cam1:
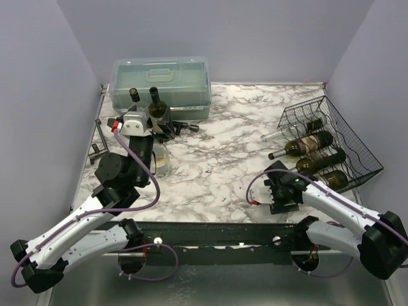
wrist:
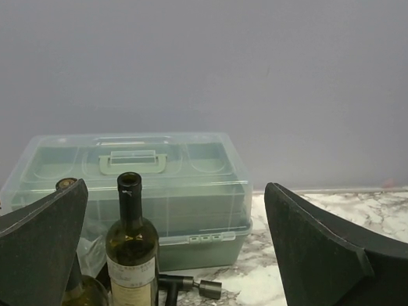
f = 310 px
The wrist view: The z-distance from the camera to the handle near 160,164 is five hundred thirty-seven millimetres.
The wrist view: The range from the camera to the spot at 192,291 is five hundred sixty-three millimetres.
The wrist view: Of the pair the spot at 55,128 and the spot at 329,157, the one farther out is the spot at 329,157.
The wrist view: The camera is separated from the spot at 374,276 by sixty-six millimetres.
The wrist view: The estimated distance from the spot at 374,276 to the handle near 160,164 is four hundred eighty-four millimetres.
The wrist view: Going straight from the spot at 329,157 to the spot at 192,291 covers five hundred one millimetres.
